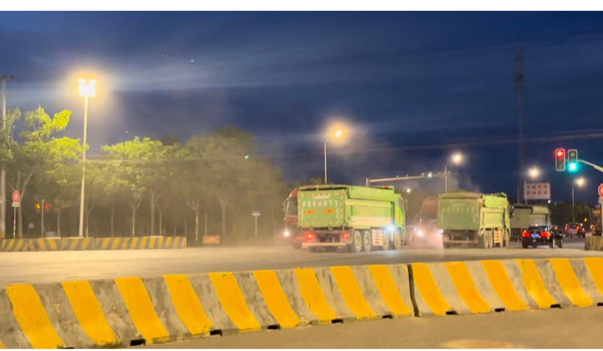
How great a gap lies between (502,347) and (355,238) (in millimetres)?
24975

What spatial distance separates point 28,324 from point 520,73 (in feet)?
229

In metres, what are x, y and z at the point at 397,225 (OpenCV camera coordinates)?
(5.07, 2.66, 38.84)

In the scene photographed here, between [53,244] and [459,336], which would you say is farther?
[53,244]

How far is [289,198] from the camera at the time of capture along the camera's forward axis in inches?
1481

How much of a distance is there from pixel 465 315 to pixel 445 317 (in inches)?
17.6

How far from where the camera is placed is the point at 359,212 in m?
34.6

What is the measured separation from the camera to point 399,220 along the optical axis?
130ft

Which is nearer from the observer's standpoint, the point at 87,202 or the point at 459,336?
the point at 459,336

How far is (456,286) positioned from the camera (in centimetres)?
1193

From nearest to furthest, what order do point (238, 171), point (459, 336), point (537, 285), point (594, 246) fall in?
point (459, 336) → point (537, 285) → point (594, 246) → point (238, 171)

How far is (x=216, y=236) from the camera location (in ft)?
176

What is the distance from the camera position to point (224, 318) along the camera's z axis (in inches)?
391

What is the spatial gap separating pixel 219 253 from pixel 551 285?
22.7m

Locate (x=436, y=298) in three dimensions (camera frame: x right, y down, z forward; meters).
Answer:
(2.14, 1.97, 11.65)

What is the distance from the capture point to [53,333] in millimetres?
8719

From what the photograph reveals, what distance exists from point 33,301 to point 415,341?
471 centimetres

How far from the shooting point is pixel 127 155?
57.9 metres

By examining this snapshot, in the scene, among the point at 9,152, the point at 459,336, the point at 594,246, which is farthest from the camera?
the point at 9,152

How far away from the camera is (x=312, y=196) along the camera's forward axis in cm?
3416

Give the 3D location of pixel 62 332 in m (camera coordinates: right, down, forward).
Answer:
(-2.87, 1.89, 8.78)

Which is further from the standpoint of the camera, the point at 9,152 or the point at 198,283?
the point at 9,152

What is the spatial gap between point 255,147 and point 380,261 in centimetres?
3773
